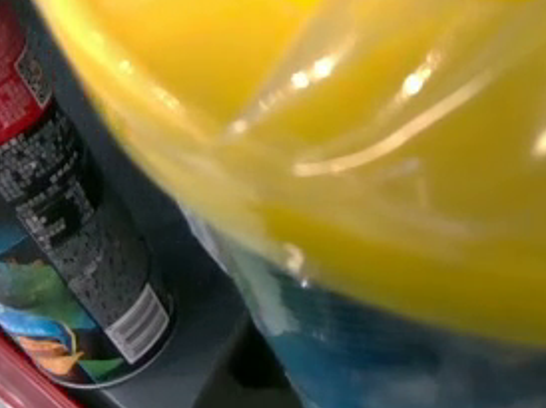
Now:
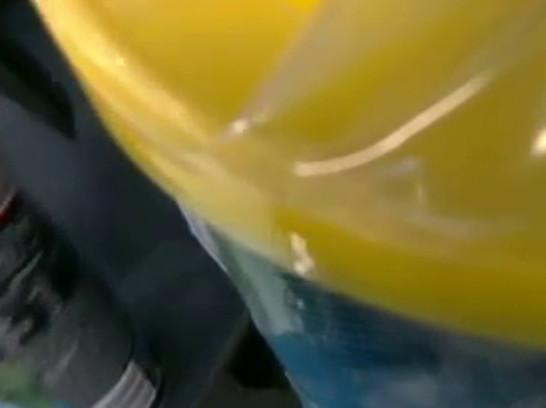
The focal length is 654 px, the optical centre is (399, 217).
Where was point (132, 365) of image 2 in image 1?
[148, 287]
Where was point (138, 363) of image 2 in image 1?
[153, 287]
